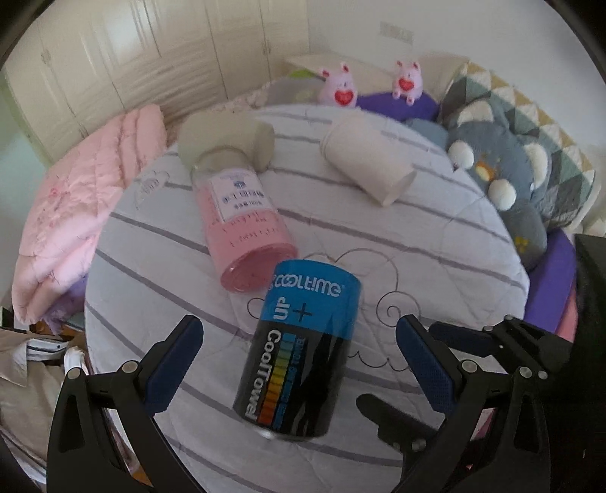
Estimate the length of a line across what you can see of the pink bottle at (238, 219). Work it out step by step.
Actual size: about 5.9 cm
Endpoints: (204, 231), (274, 207)
Size in pixels = sqrt((274 - 204)^2 + (231 - 207)^2) = 74 px
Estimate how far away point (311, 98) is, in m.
0.89
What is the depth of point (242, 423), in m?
0.14
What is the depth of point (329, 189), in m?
0.25
